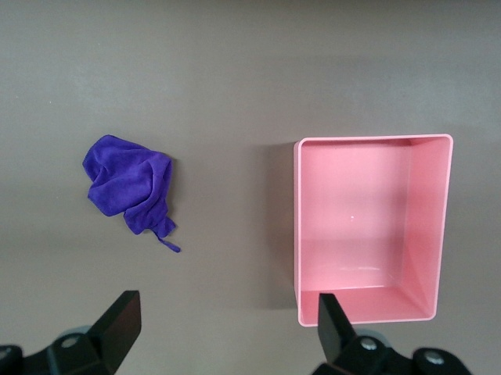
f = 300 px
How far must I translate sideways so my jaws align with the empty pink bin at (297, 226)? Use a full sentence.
The lateral move that lines the hand up with the empty pink bin at (297, 226) is 9.0cm to the right.
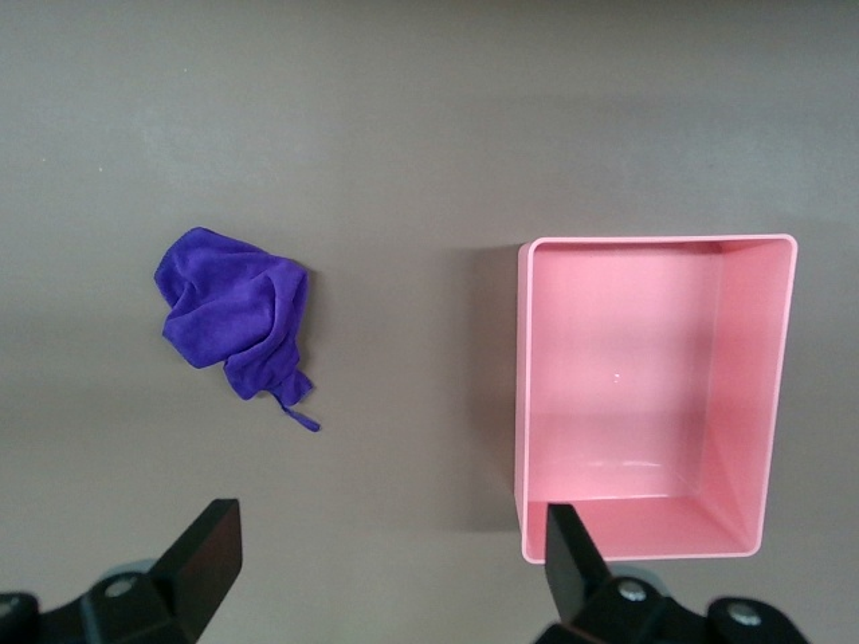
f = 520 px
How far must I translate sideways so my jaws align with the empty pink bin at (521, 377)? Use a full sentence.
The lateral move that lines the hand up with the empty pink bin at (521, 377) is 10.4cm to the right.
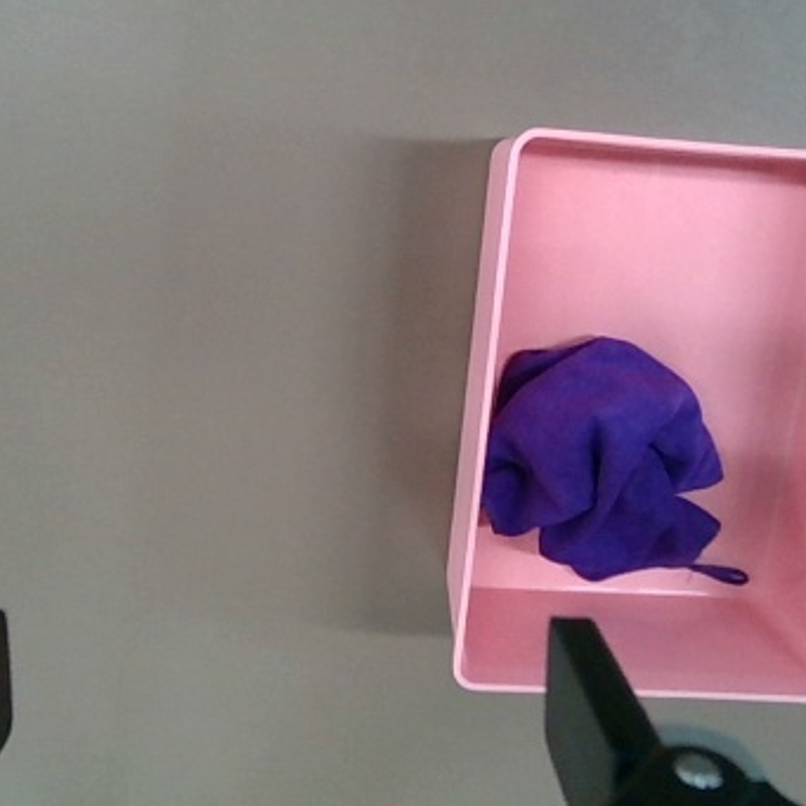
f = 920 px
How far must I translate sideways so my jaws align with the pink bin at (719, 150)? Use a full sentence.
The lateral move that lines the hand up with the pink bin at (719, 150) is 20.9cm to the right.
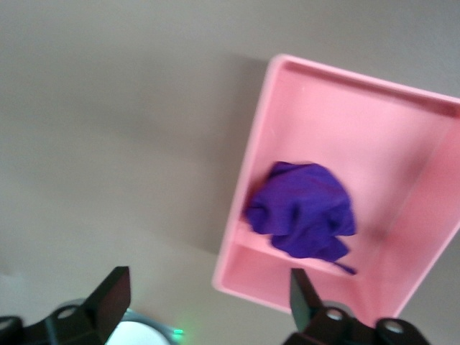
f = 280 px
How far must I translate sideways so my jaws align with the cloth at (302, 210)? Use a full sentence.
The lateral move that lines the hand up with the cloth at (302, 210) is 10.5cm to the right.
